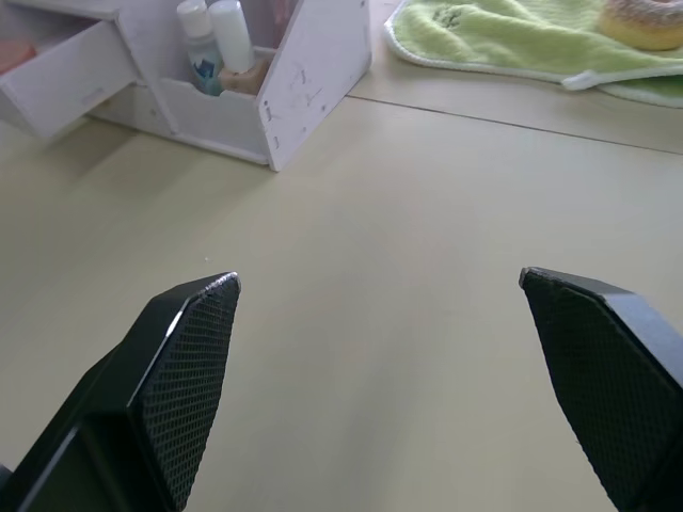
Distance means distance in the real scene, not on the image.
[INFO] straight-line distance pixel column 224, row 174 to pixel column 169, row 112: 3.1 inches.
[INFO] pixel column 224, row 164 distance from pixel column 236, row 238: 3.6 inches.
[INFO] pixel column 489, row 132 distance to camera: 14.2 inches.
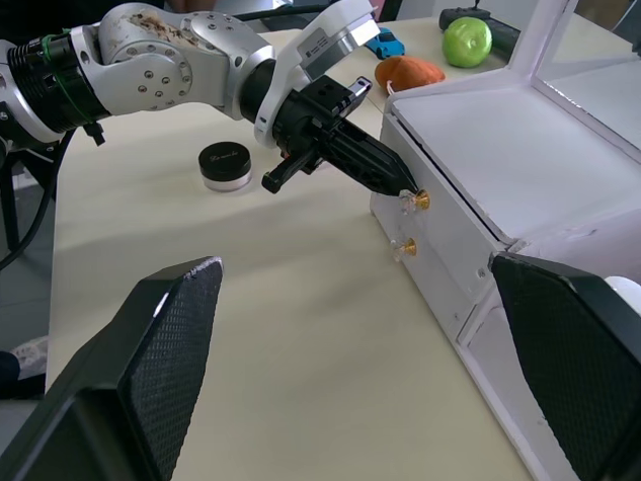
[INFO] straight-line distance pixel column 444, row 197 to pixel column 55, row 65: 10.5 inches.
[INFO] pixel column 480, row 105 distance from pixel column 436, row 316: 6.6 inches.
[INFO] pixel column 308, row 292 distance to camera: 12.7 inches.
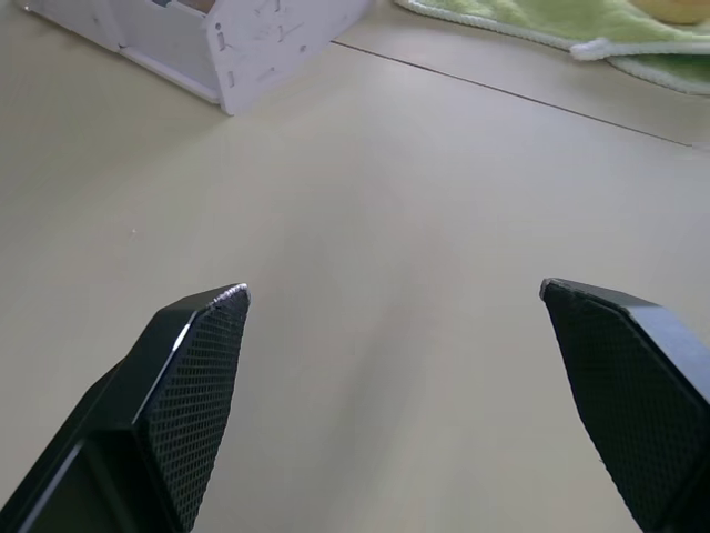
[INFO] straight-line distance pixel column 379, row 494 to pixel column 507, row 17: 14.9 inches.
[INFO] pixel column 404, row 479 distance from pixel column 186, row 81: 11.0 inches.
[INFO] pixel column 236, row 335 distance to camera: 3.7 inches.
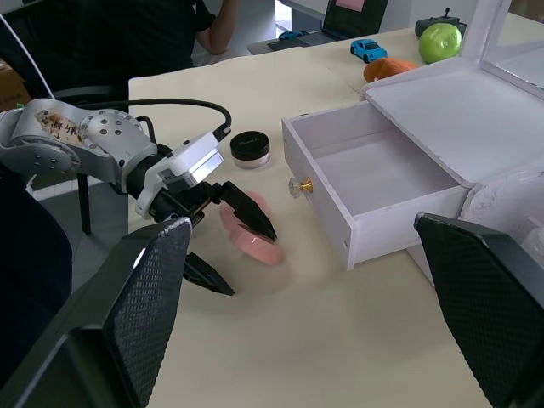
[INFO] straight-line distance pixel column 430, row 69 to pixel column 456, row 155: 5.7 inches.
[INFO] pixel column 391, row 177 distance from pixel column 173, row 215: 7.7 inches.
[INFO] pixel column 19, row 142 distance to camera: 11.4 inches.
